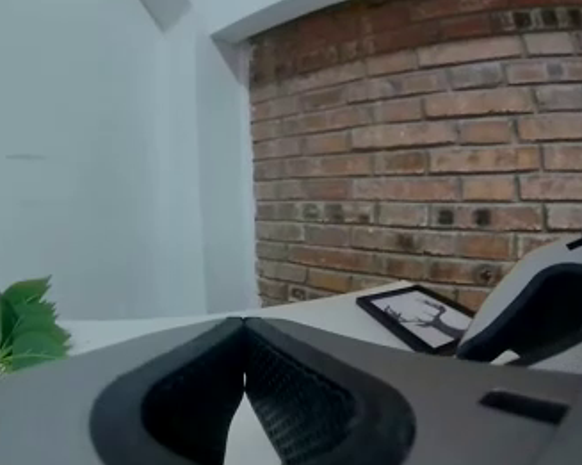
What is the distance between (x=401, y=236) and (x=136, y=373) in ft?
2.082

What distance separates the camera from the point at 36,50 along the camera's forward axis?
336 millimetres

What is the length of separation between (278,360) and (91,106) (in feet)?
2.293

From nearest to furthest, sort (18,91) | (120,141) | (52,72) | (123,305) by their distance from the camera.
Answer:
(18,91), (52,72), (120,141), (123,305)

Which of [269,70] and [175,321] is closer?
[175,321]

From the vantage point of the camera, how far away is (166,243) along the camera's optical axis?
70.7 centimetres

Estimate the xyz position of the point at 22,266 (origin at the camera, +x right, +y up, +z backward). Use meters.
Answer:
(-0.547, -0.097, -0.396)

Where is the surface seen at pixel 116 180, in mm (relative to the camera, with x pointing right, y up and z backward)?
(-431, 119, -568)

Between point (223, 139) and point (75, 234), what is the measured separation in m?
0.453

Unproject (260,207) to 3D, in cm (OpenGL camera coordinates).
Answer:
(-8.9, 7.4, -79.8)

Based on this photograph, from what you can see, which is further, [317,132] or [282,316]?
[317,132]

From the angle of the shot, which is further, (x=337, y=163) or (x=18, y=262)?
(x=337, y=163)

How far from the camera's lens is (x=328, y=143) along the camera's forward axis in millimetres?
665

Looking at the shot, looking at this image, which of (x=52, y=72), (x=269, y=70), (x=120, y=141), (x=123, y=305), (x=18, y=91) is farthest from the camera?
(x=269, y=70)

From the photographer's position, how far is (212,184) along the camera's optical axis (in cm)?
67.6

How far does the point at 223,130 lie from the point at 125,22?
16.77 inches

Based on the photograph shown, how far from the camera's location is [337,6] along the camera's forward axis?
1.857 ft

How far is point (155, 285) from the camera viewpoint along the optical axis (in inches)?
27.48

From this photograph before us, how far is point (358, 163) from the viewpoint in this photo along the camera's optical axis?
638 mm

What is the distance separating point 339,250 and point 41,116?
0.778 meters

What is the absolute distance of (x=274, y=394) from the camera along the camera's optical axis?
88 millimetres

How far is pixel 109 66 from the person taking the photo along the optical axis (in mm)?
496

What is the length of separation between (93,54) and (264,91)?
489 mm
